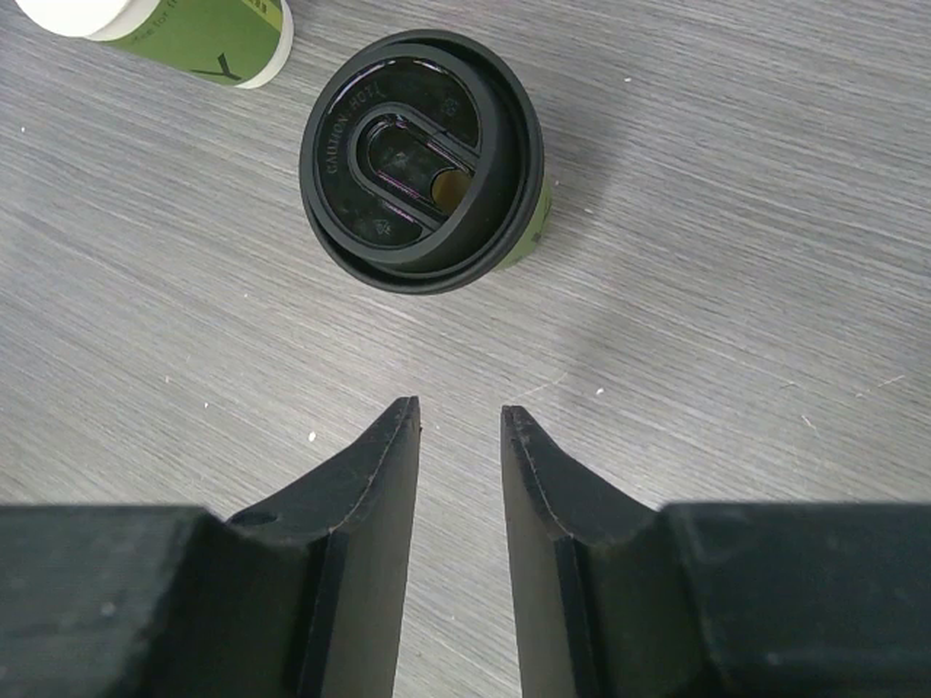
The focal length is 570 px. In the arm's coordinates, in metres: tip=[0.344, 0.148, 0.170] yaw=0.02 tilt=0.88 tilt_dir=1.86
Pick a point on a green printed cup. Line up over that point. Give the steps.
Green printed cup: at (227, 42)
Spot straight below the gripper: (552, 372)
Gap right in the image ≈ -0.158 m
Gap up in the image ≈ 0.165 m
Image right, in the arm's axes = (cos(yaw), sin(yaw)) = (cos(0.02), sin(0.02)) = (1.000, 0.020)
Image up, in the arm's axes = (-sin(yaw), cos(yaw)) = (-0.020, 1.000)
Move = gap right × image right + gap up × image up = -0.158 × (1.000, 0.020) + 0.165 × (-0.020, 1.000) = (-0.161, 0.162) m
Goal = tip + move = (0.344, 0.148) + (-0.161, 0.162) = (0.183, 0.310) m
Distance to move = √((-0.161)² + 0.162²) = 0.228 m
Lined up to begin with (within 0.02 m)? 0.228 ≥ 0.02, so no
